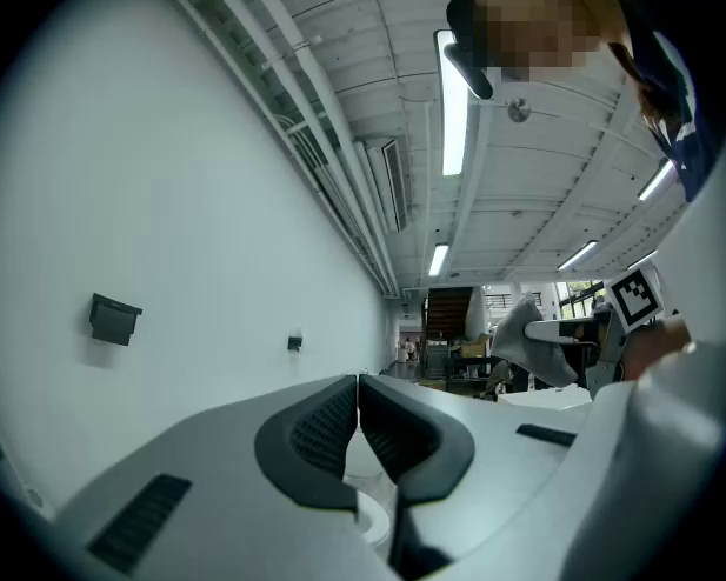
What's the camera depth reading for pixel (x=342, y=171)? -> 1.520 m
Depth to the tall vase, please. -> Not visible
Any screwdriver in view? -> No
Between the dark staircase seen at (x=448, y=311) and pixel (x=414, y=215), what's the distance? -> 2.890 m
